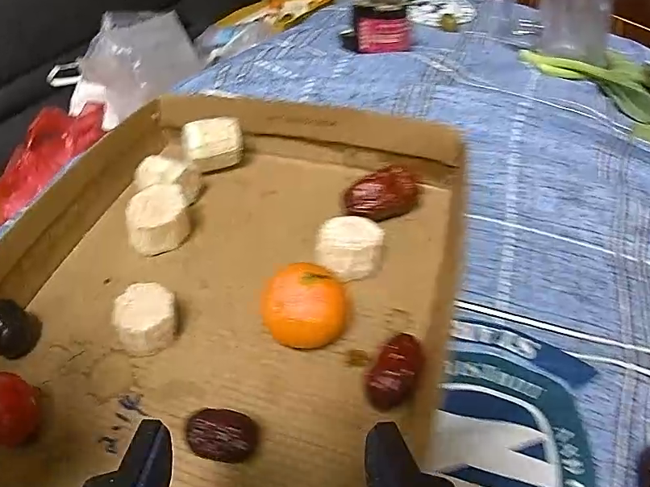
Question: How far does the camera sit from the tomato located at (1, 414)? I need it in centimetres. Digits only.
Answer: 17.1

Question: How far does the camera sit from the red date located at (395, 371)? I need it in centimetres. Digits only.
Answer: 17.8

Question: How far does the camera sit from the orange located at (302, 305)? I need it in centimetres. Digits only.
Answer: 19.2

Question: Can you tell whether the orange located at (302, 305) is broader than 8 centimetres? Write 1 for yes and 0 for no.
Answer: 0

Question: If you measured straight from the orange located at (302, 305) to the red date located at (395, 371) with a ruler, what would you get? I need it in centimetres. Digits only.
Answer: 4.4

